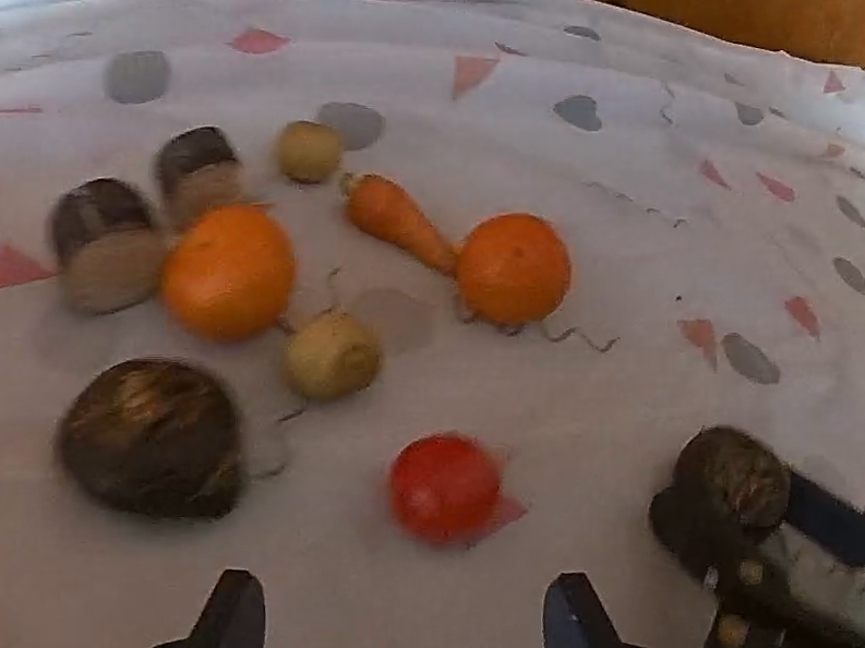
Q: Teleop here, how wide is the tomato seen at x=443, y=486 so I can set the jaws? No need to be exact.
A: 0.03 metres
